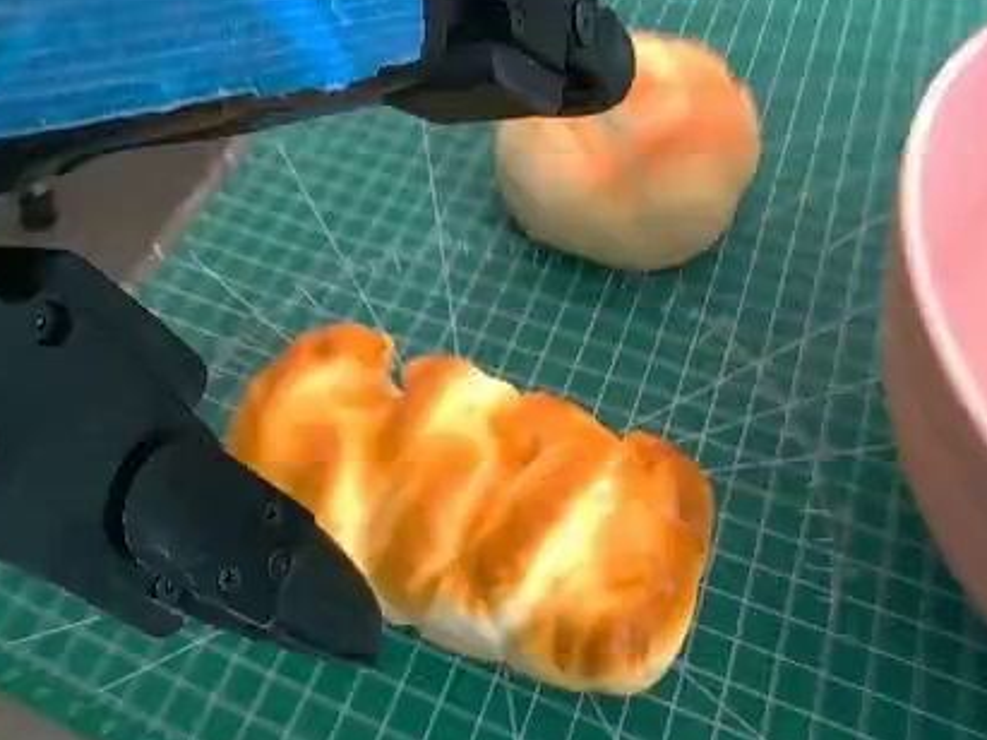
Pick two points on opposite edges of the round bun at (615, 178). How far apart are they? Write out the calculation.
True size ≈ 7.9 cm
Opposite edges: (529, 237), (747, 89)
Size in the image = sqrt((747 - 529)^2 + (237 - 89)^2) = 263 px
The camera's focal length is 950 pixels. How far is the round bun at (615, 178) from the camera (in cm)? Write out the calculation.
Distance = focal length * true size / size in the image = 950 * 7.9 / 263 = 28.5 cm
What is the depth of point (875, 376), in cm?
26.0
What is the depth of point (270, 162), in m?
0.329
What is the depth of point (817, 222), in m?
0.298
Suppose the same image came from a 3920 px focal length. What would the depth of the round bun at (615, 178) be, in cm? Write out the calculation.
Distance = focal length * true size / size in the image = 3920 * 7.9 / 263 = 117.7 cm
